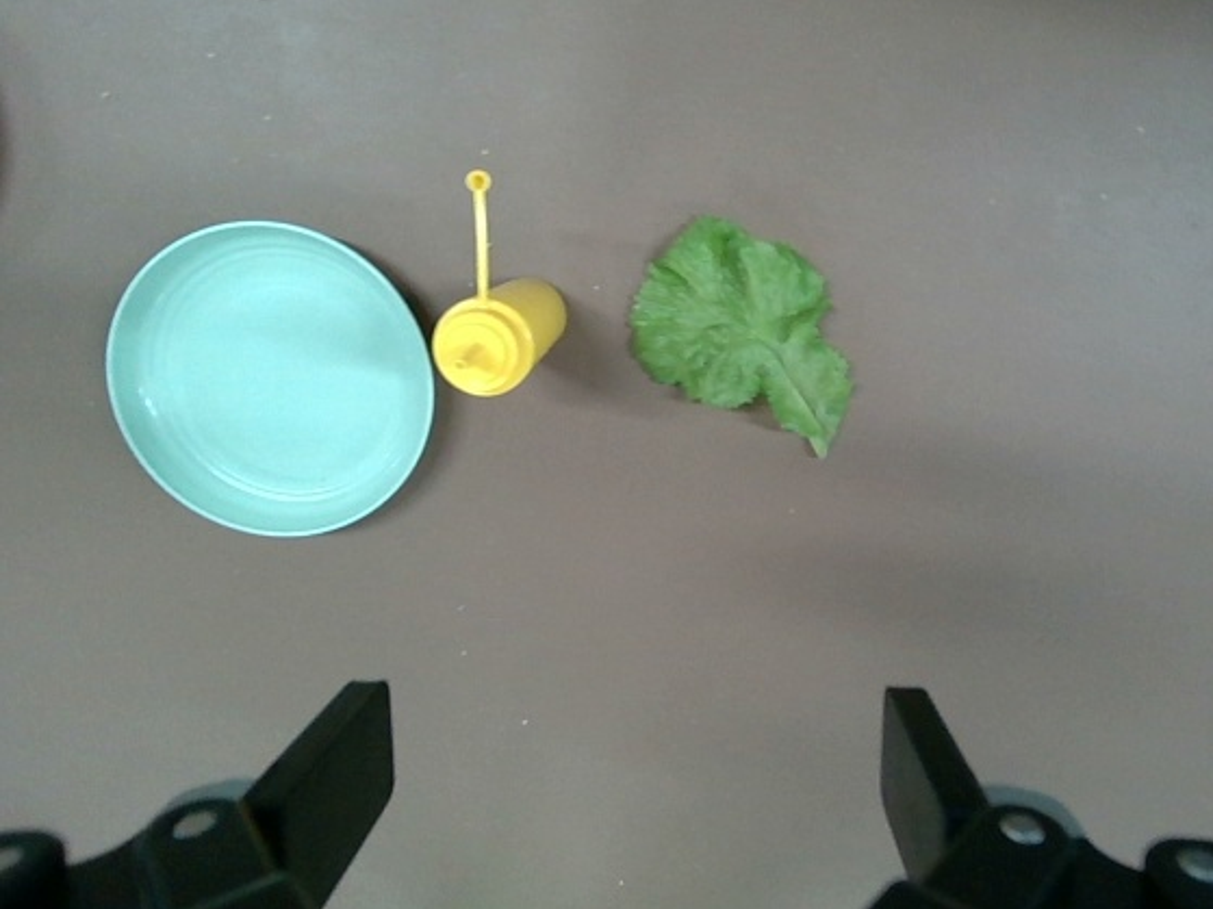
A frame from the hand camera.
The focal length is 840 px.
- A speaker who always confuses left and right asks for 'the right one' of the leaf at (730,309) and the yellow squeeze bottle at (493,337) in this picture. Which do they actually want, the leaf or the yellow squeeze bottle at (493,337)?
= the yellow squeeze bottle
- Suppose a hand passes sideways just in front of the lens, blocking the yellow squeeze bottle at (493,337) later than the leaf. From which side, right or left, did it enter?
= right
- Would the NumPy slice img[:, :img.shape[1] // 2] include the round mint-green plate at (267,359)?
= yes
